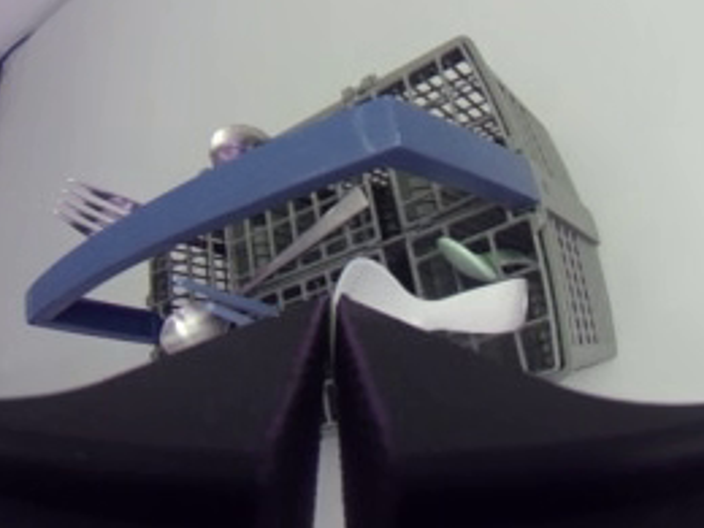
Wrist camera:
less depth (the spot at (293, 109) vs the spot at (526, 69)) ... the spot at (526, 69)
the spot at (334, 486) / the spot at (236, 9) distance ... 414 millimetres
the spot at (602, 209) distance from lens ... 321 millimetres
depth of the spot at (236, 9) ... 524 millimetres
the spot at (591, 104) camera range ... 330 millimetres
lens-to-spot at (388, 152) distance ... 159 millimetres
